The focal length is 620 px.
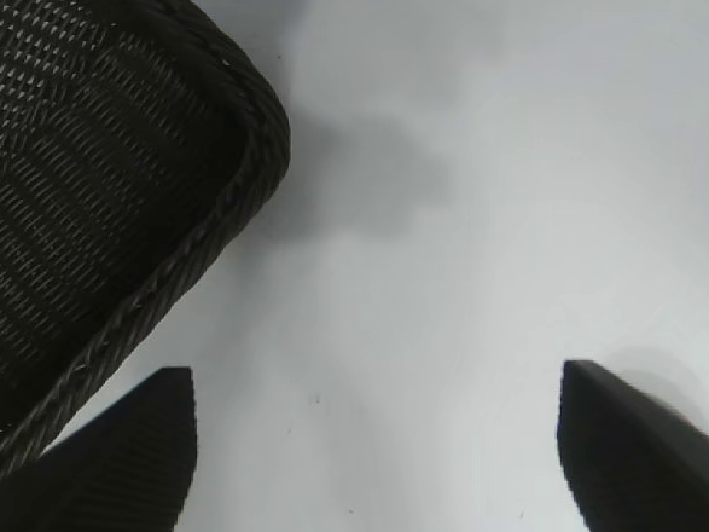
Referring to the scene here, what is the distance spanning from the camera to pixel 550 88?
0.999ft

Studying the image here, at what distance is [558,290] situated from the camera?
0.999 feet

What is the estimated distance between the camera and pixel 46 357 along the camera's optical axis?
0.372 meters

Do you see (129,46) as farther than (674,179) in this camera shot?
Yes

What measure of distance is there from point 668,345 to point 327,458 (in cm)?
17.9

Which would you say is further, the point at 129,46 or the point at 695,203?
the point at 129,46

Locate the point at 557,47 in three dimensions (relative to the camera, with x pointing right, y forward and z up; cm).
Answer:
(9.9, 30.4, 10.7)

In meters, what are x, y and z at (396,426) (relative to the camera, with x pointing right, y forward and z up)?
(0.022, 0.325, -0.083)

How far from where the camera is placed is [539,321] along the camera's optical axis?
1.007 feet

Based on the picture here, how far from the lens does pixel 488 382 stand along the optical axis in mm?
313

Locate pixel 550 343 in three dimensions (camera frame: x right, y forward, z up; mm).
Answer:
(96, 306, -38)

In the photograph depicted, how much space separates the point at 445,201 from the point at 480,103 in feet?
0.171

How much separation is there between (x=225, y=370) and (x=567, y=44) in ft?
0.807

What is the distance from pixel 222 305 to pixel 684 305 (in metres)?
0.234

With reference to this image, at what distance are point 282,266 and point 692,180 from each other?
207 millimetres

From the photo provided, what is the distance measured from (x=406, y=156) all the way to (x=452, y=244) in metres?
0.052

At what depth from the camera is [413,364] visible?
323 millimetres

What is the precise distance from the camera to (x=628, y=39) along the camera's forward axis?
11.66 inches

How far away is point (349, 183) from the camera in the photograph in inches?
12.99

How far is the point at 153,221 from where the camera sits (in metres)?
0.355
